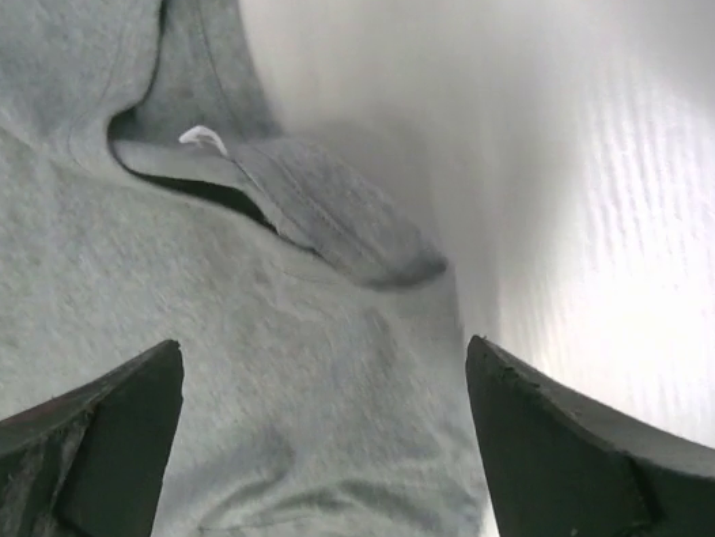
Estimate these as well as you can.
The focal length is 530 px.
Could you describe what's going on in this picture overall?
A close view from above shows a piece of grey fabric, probably a garment, lying with some folds and a seam bunched up near the top. Two dark gripper fingers reach in from the lower left and lower right corners. A pale surface is visible on the right.
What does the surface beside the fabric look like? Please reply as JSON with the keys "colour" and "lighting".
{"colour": "white or pale grey", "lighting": "bright, with soft shadows"}
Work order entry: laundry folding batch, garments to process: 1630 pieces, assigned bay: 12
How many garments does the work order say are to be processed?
The work order lists 1630 pieces to process.
Report the depth value at the point at (33, 42). Measure in cm. Return JSON.
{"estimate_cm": 22.3}
Next, the distance between the grey shirt at (245, 341) and the small white label at (201, 137). Measure in cm. Return JSON.
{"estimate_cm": 9.0}
Guess how far the point at (132, 65) is from the lens. Measure in cm. Return JSON.
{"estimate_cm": 21.3}
How far from the camera would you say the grey shirt at (245, 341) is? Measure in cm. Return JSON.
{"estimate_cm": 23.7}
